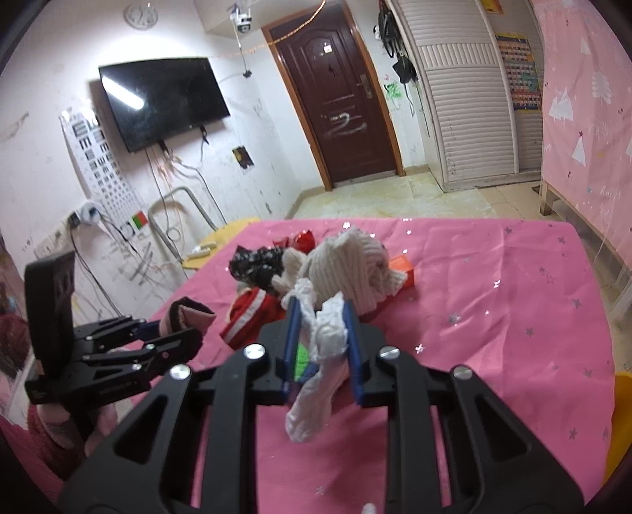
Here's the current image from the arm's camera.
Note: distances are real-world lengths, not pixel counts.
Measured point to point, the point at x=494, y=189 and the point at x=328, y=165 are 1.7 m apart.
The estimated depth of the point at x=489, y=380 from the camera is 0.1 m.
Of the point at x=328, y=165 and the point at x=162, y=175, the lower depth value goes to the point at x=162, y=175.
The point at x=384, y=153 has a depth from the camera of 2.3 m.
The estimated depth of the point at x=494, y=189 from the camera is 1.6 m.
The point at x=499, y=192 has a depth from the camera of 1.5 m.
